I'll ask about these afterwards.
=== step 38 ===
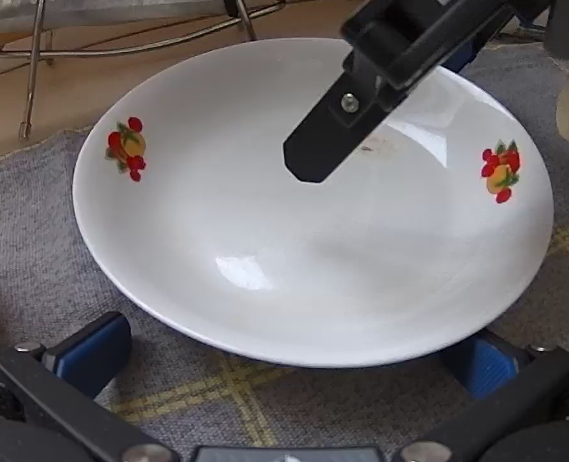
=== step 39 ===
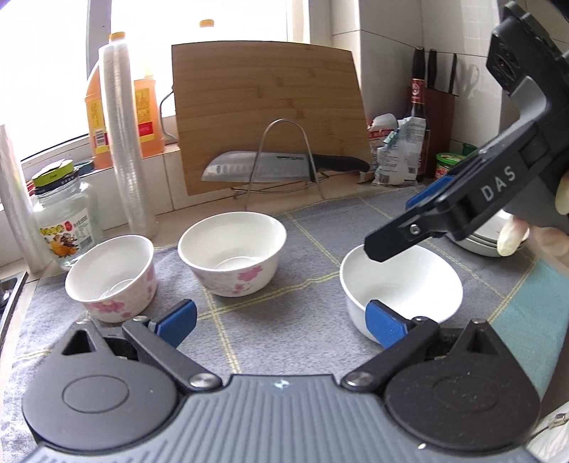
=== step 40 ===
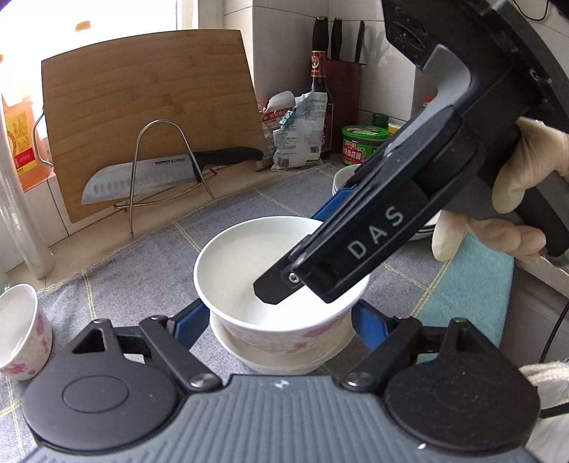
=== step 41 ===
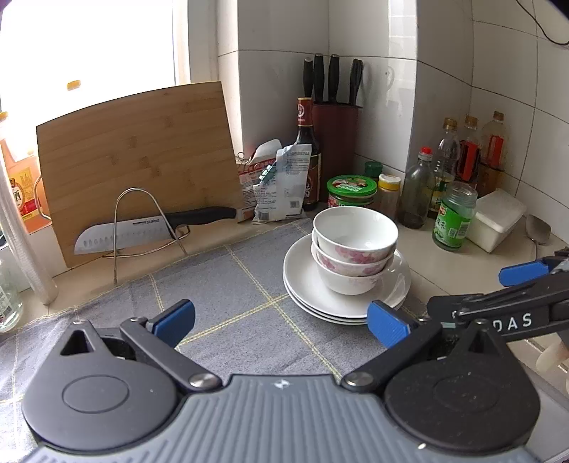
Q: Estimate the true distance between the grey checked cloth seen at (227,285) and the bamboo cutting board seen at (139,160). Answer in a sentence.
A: The grey checked cloth seen at (227,285) and the bamboo cutting board seen at (139,160) sit about 0.249 meters from each other.
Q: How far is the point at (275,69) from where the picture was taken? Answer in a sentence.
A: The distance from the camera to the point at (275,69) is 0.495 meters.
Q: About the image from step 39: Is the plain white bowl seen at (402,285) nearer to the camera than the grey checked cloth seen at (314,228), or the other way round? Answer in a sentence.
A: Between the grey checked cloth seen at (314,228) and the plain white bowl seen at (402,285), the one more in the foreground is the plain white bowl.
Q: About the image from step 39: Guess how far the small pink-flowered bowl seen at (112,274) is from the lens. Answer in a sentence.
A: The depth of the small pink-flowered bowl seen at (112,274) is 0.264 meters.
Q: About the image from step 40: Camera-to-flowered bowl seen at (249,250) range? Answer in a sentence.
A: Looking through the camera, the flowered bowl seen at (249,250) is about 0.195 meters away.
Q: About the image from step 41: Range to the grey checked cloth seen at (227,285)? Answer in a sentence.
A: Relative to the camera, the grey checked cloth seen at (227,285) sits at a depth of 0.392 meters.
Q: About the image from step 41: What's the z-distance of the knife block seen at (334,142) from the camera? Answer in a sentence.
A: Relative to the camera, the knife block seen at (334,142) sits at a depth of 0.547 meters.
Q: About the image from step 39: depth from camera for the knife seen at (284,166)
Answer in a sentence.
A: The estimated depth of the knife seen at (284,166) from the camera is 0.408 meters.
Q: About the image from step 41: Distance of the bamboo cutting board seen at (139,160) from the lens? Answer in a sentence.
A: Looking through the camera, the bamboo cutting board seen at (139,160) is about 0.374 meters away.
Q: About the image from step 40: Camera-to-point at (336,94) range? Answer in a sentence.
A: Seen from the camera, the point at (336,94) lies at a depth of 0.519 meters.
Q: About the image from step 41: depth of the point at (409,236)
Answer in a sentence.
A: Seen from the camera, the point at (409,236) lies at a depth of 0.500 meters.
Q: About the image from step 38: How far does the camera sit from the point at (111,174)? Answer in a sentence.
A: The z-distance from the camera to the point at (111,174) is 0.174 meters.
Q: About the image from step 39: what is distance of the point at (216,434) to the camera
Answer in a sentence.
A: Judging by eye, the point at (216,434) is 0.042 meters from the camera.
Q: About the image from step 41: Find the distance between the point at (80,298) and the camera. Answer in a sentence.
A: Judging by eye, the point at (80,298) is 0.346 meters from the camera.
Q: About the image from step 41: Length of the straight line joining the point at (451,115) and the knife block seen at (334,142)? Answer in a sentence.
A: The straight-line distance between the point at (451,115) and the knife block seen at (334,142) is 0.322 meters.
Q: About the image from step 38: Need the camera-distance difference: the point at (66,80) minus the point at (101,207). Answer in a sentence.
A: Relative to the point at (101,207), the point at (66,80) is further back by 0.116 meters.
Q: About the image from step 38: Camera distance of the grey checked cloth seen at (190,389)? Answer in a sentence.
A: Measured from the camera, the grey checked cloth seen at (190,389) is 0.140 meters away.
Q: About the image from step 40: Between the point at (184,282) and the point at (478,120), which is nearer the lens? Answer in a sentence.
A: Comparing how far the point at (478,120) and the point at (184,282) are from the camera, the nearer is the point at (478,120).
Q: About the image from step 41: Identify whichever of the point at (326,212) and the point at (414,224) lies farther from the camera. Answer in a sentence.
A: Of the two, the point at (326,212) and the point at (414,224), the farther is the point at (414,224).
